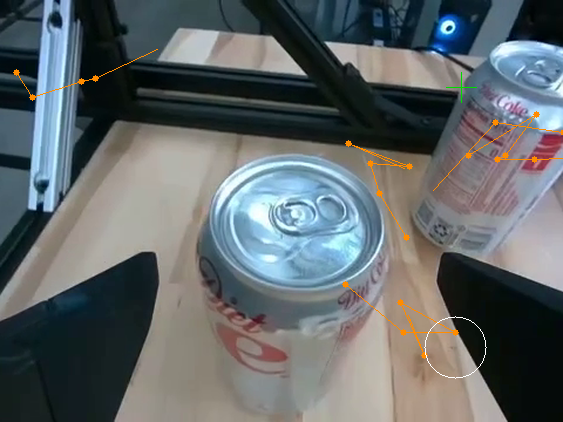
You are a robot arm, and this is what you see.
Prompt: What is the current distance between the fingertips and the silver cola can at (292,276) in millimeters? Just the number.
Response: 6

